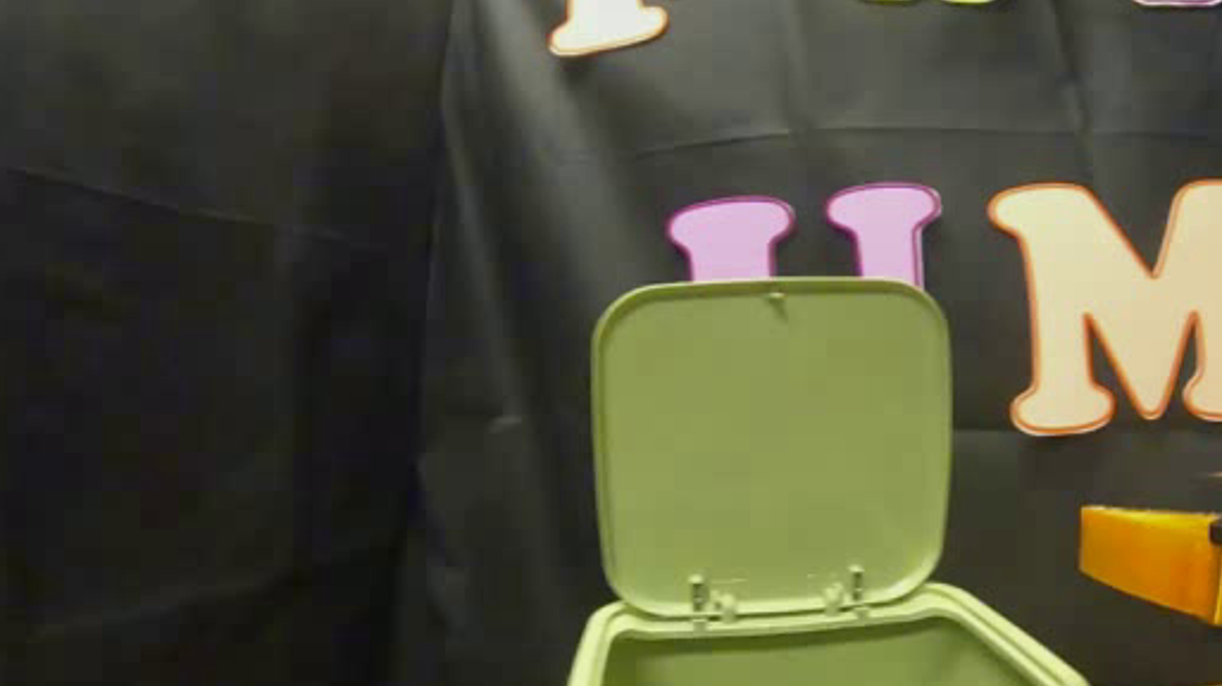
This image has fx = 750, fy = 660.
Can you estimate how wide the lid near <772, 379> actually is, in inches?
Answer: 7.5
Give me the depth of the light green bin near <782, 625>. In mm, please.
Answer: 388
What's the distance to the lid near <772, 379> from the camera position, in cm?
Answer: 37.5
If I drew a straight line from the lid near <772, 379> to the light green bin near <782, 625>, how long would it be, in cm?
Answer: 15.3
